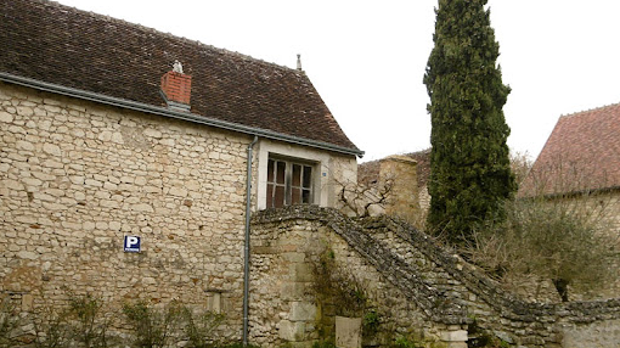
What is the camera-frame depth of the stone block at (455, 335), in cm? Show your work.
Edge pixels: (438, 335), (467, 335)
Physical size across the view: about 42.4 cm
Size in pixels = 467 - 438 = 29 px
Focal length: about 480 px
Depth = focal length * physical size / size in pixels = 480 * 42.4 / 29 = 701.8 cm
